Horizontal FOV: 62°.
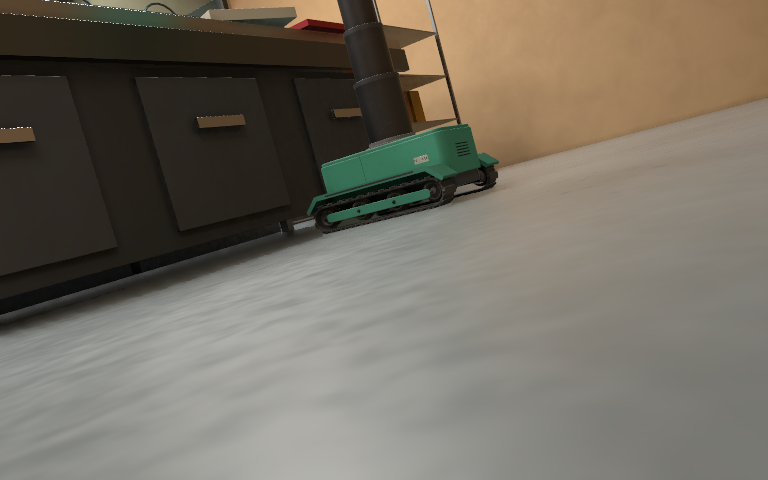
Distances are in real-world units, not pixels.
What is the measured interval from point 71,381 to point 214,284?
0.71 meters

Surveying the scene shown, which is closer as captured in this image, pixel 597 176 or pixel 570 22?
pixel 597 176

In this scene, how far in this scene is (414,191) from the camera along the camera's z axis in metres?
2.11

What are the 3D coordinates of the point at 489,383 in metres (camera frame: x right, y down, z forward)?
(0.046, 0.062, 0.279)

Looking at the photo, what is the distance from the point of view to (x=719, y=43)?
5.69 meters

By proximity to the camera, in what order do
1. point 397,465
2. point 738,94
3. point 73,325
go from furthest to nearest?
point 738,94 → point 73,325 → point 397,465

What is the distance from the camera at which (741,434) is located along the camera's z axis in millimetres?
181

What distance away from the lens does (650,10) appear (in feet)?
19.40

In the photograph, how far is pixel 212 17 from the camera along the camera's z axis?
8.225 feet

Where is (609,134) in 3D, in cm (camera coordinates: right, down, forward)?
(220.9, -103.3, 631.7)

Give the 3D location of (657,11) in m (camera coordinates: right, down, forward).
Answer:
(2.496, -2.085, 5.886)

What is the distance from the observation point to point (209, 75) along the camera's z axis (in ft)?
8.15

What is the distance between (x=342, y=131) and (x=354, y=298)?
257.3 centimetres

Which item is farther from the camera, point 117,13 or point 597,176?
point 117,13

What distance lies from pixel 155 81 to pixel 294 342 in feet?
6.56

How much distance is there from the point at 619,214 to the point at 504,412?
1.691 ft

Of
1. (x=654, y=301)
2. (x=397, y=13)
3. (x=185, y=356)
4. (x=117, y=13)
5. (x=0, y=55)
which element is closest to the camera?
(x=654, y=301)

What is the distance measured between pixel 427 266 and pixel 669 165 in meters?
0.69

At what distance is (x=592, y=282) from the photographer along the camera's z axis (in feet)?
1.36

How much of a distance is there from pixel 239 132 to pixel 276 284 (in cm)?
170.3

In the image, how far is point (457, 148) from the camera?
208.8 centimetres

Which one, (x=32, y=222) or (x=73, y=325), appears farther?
(x=32, y=222)

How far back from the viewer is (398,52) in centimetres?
362.6
